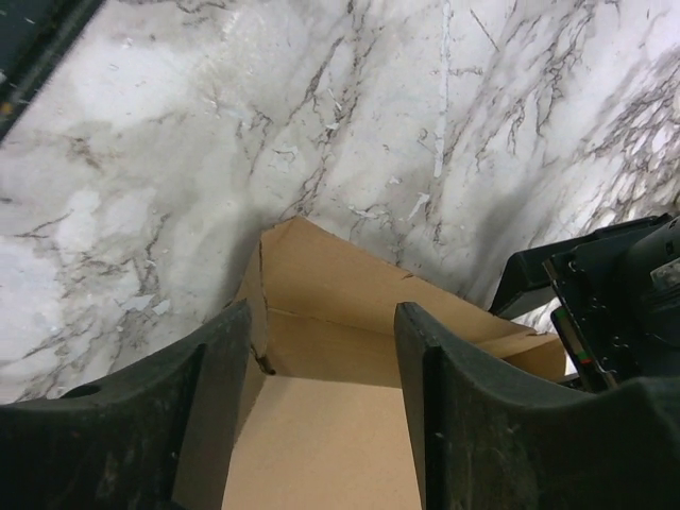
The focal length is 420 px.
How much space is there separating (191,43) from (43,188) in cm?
8.0

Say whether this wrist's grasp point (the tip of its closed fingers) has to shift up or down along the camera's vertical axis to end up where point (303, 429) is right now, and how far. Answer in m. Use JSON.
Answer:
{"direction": "down", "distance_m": 0.058}

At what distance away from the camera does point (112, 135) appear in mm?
161

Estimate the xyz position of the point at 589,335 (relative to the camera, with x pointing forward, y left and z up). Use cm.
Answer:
(20.0, -11.9, -3.8)

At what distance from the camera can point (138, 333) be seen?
196 millimetres

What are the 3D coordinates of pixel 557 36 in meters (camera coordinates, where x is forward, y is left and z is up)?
(0.257, -0.134, 0.137)

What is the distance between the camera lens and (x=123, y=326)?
0.628 ft

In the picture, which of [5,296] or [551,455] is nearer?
[551,455]

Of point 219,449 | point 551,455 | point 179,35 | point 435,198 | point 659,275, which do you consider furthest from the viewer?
point 435,198

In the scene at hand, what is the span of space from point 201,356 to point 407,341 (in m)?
0.061

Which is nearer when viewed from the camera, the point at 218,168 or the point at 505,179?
the point at 218,168

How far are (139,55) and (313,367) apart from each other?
14.2 cm

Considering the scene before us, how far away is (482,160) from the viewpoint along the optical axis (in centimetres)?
26.5

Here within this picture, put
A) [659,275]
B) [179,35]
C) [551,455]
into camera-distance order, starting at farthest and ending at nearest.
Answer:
1. [659,275]
2. [179,35]
3. [551,455]

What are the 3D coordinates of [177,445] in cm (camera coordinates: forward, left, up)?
(8.0, 3.2, -3.6)

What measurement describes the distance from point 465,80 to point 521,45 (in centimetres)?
4.5

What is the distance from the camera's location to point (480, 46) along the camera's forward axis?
0.759 ft

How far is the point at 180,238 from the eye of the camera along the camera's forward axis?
0.189 metres

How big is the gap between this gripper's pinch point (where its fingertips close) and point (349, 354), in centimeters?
7.2

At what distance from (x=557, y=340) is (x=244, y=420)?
0.844ft

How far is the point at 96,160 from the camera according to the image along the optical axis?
0.161 m

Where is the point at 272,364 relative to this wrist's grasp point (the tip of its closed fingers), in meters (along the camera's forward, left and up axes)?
(0.018, 0.021, -0.025)

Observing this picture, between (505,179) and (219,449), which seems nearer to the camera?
(219,449)

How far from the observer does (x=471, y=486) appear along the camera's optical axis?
71mm

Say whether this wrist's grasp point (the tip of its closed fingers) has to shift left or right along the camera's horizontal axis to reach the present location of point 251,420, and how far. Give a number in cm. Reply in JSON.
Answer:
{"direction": "left", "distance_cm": 3.0}

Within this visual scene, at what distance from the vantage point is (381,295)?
0.760ft
